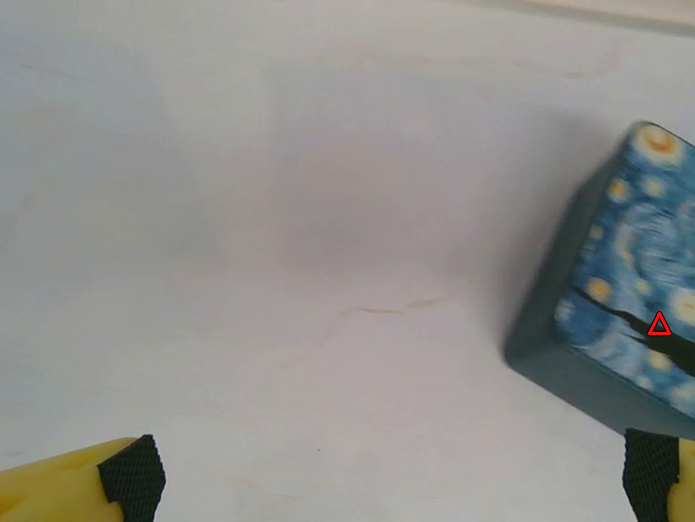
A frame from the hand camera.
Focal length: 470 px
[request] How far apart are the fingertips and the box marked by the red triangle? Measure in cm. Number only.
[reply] 21.7
